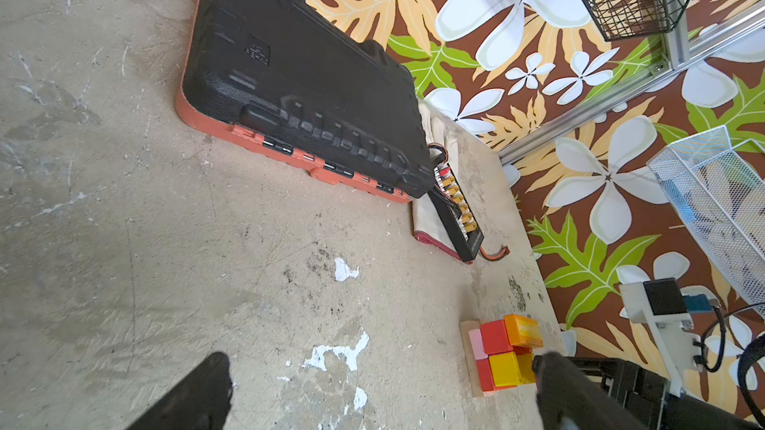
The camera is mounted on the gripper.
The longest measurement of the black tool case is around 11 in.
Of the red block at <495, 337> and the black tool case, the more distant from the viewpoint is the red block.
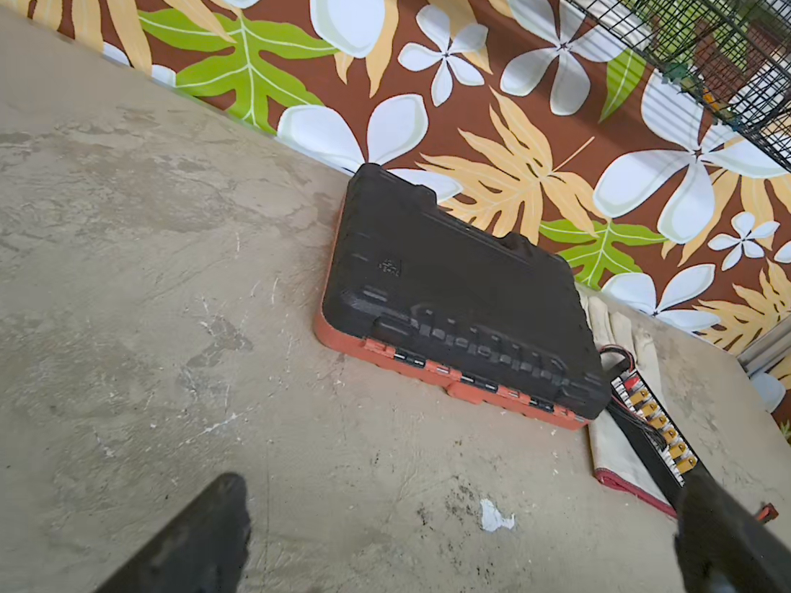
The longest measurement of the black case is around 10 in.
